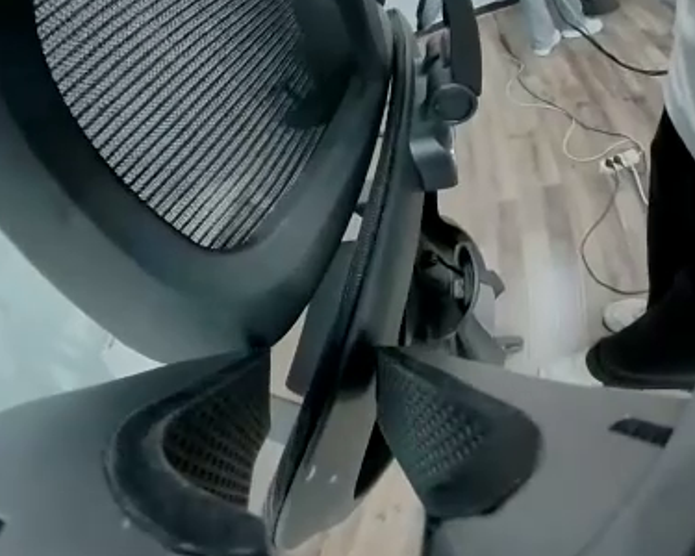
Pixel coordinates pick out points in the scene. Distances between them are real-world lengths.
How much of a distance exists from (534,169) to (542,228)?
29.7 cm

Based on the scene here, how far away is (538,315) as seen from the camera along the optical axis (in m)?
0.883

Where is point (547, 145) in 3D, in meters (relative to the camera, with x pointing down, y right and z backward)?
(-0.552, 0.927, -1.032)

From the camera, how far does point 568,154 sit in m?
0.969

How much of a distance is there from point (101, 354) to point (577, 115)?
94.06 inches

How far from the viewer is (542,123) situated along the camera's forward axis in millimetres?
1072

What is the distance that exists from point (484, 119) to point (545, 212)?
649 mm

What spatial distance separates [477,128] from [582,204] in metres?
0.671

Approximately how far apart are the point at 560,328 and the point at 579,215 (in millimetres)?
436

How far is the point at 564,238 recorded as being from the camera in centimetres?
90.4

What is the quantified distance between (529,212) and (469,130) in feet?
1.928

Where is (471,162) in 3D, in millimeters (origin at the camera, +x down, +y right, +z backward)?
(-536, 612, -1216)

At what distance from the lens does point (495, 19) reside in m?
1.478

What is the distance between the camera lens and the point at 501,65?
4.294ft

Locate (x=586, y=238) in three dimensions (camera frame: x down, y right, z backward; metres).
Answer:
(-0.101, 0.875, -0.858)

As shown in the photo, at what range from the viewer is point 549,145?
1.028 m

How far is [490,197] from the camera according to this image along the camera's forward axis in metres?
1.114

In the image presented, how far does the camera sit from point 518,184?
1.062 meters
